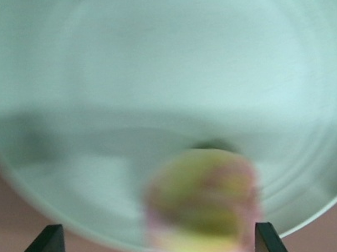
Question: Find the real distance, not the image one, between the green plate at (x=163, y=37) and the spot at (x=291, y=167). Report lengths in cm.
Answer: About 11.0 centimetres, straight-line.

Question: Quick one: the spot at (x=99, y=147) nearer the lens than the spot at (x=327, y=12)?
Answer: Nope.

Question: The green plate at (x=163, y=37) is how far from the camera (cm)?
Answer: The depth is 16.8 centimetres.

Question: The spot at (x=220, y=167) or the spot at (x=291, y=167), farther from camera?
Answer: The spot at (x=291, y=167) is farther.

Question: Could you figure out which of the spot at (x=326, y=248) and the spot at (x=280, y=89) is farther away?
Answer: That's the spot at (x=326, y=248).

Question: How far away does the spot at (x=180, y=205) sit from the point where this was shot (cm)?
Answer: Somewhere near 15.7 centimetres.

Question: Let me check the distance from the spot at (x=327, y=12) to the spot at (x=326, y=248). Report lengths in cm.
Answer: Just about 18.4 centimetres.

